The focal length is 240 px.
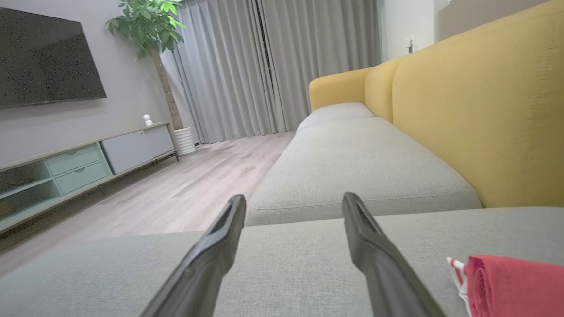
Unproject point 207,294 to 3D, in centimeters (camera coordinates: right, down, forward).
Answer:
(-2.1, 3.8, 6.4)

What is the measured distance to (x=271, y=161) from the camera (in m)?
2.241

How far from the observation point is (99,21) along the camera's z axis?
268.8 centimetres

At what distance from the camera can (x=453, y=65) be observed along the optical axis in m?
0.661

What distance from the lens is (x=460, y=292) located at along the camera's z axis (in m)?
0.207

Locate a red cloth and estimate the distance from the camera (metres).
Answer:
(527, 293), 0.151 metres

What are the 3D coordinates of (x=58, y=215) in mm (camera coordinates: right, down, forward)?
(-1820, 459, 1907)

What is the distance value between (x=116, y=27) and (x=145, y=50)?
43.8 centimetres

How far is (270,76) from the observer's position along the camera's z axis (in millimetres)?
3636

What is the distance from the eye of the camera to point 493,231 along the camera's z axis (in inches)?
11.56

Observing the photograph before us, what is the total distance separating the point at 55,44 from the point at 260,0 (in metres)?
2.382

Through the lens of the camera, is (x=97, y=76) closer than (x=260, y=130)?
Yes

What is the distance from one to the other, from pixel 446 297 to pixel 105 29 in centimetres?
363.7

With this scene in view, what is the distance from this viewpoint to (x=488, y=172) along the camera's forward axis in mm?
495

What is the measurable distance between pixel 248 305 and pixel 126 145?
2581mm

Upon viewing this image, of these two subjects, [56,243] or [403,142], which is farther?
[56,243]

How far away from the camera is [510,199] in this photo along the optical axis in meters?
0.448
